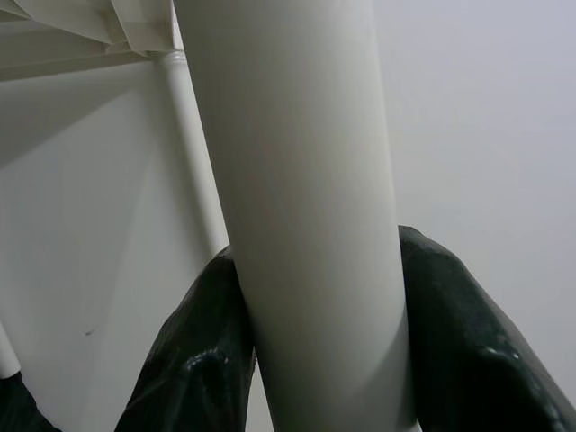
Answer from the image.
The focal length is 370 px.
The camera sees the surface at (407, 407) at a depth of 6.8cm.
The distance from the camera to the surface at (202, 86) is 6.2cm.
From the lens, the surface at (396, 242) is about 6.9cm away.
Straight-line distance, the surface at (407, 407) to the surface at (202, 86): 6.9cm.
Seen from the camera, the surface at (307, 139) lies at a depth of 5.7cm.
